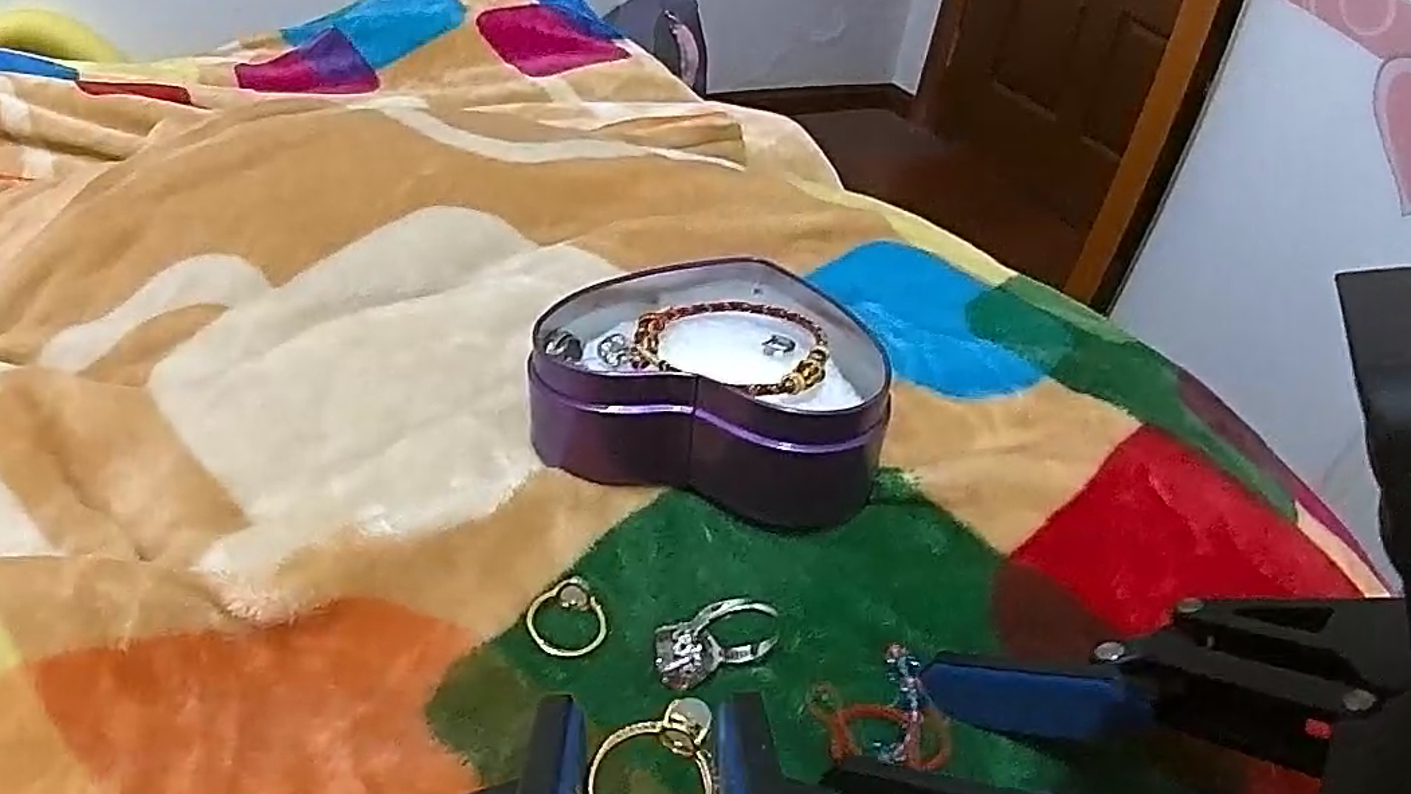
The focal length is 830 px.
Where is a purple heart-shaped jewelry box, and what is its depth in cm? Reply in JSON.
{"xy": [768, 457], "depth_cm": 20.4}
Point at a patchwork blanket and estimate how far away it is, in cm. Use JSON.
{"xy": [141, 517], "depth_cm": 20.1}
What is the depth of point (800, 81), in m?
1.887
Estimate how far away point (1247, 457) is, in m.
0.287
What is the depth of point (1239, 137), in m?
0.849
